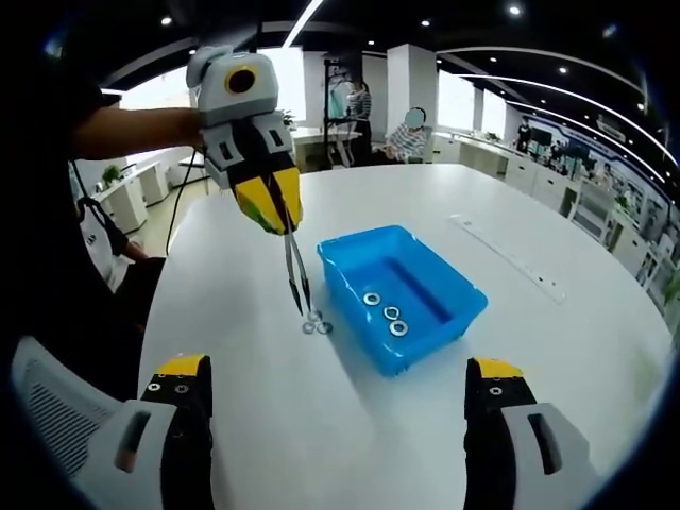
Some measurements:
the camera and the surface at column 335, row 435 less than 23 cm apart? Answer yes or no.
Yes
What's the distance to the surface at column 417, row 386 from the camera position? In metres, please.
About 0.174 m from the camera.
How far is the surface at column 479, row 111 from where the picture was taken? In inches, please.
150.8 in.
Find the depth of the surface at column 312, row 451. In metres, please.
0.129 m.
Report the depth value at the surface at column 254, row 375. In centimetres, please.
Depth: 18.3 cm.
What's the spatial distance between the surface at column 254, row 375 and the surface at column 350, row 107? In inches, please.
Around 79.6 in.
